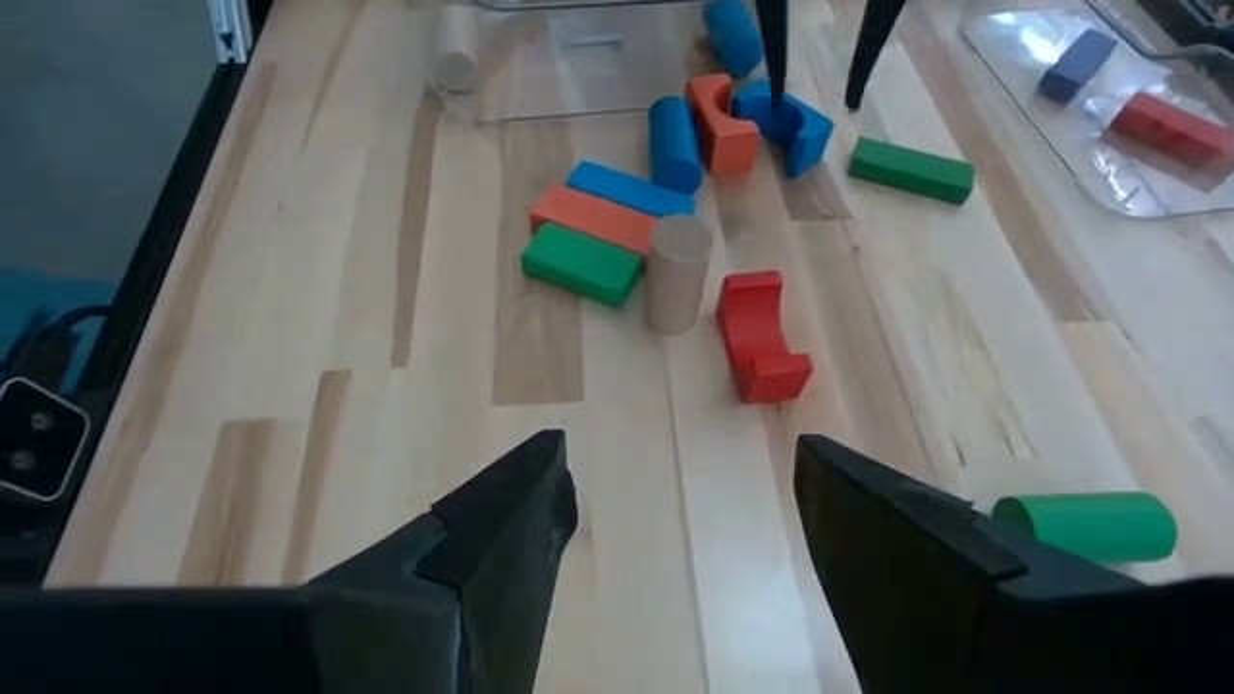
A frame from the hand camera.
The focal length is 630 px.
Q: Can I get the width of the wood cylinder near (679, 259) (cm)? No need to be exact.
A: 3 centimetres
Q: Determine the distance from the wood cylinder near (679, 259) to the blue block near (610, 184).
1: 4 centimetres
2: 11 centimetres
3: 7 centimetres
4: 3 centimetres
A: 2
